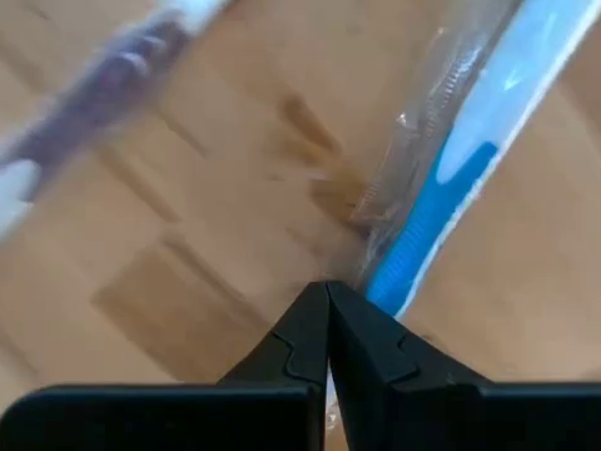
Prompt: What's the spatial distance between the blue-handled toothbrush seen at column 473, row 163 and the spot at pixel column 0, row 40? (in cm) A rough figure will do.
Response: 11 cm

Prompt: Depth reading at the blue-handled toothbrush seen at column 473, row 163? (in cm) A rough figure will do.
Response: 9 cm

Prompt: At what distance from the camera does the purple-handled toothbrush seen at column 73, row 119 appear? (in cm) A rough figure will do.
Response: 9 cm

